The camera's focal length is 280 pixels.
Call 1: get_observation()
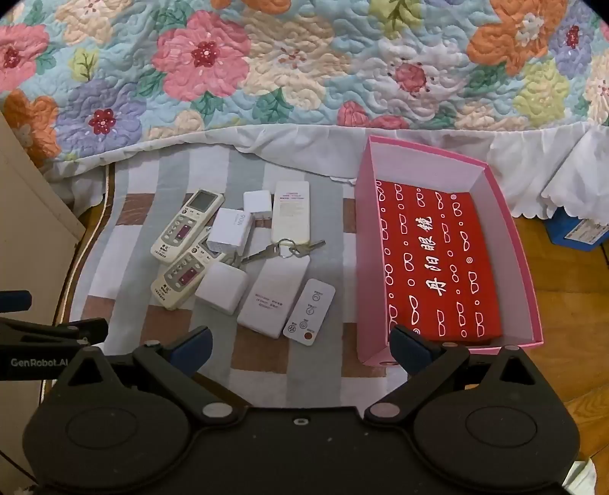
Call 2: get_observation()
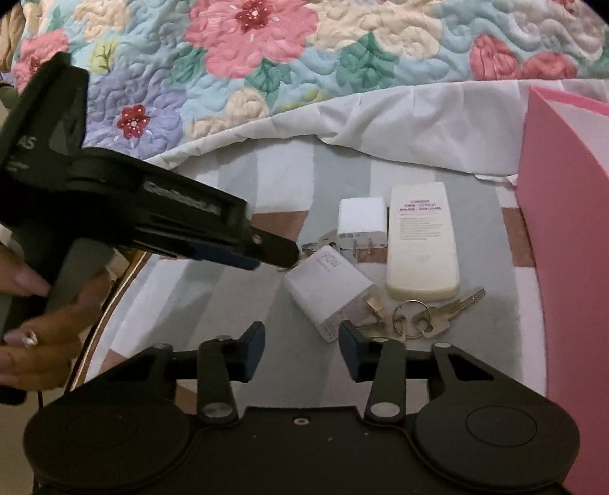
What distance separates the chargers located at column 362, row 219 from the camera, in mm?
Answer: approximately 234mm
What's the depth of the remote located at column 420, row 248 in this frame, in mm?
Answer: approximately 202mm
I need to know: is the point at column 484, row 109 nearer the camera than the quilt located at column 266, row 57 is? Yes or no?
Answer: yes
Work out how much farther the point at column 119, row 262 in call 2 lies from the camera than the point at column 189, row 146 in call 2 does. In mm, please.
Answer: approximately 69mm
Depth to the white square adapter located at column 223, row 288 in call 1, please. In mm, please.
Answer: approximately 350mm
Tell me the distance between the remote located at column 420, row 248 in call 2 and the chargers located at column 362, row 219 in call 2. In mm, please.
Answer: approximately 57mm
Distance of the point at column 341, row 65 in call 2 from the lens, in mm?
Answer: approximately 222mm
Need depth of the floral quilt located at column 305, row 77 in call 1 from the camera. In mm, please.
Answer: approximately 339mm
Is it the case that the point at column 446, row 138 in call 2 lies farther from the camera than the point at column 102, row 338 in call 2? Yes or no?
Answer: no
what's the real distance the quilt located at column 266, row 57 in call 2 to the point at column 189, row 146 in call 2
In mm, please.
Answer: approximately 141mm
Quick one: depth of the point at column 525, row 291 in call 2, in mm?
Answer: approximately 162mm
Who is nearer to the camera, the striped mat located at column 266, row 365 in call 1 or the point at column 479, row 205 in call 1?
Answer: the striped mat located at column 266, row 365 in call 1
